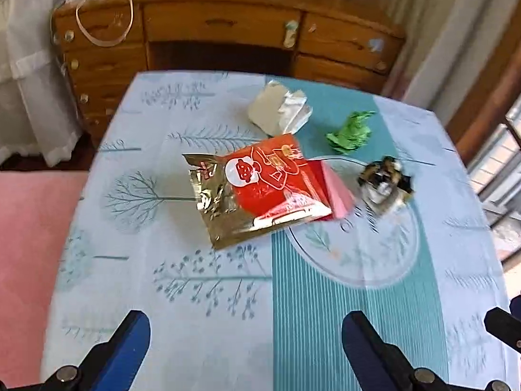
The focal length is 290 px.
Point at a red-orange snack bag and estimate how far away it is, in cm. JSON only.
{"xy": [263, 188], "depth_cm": 31.9}
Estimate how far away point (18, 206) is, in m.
0.47
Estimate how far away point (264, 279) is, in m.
0.31
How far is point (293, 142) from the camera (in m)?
0.36
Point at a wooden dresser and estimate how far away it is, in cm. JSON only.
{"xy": [205, 23], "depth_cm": 71.4}
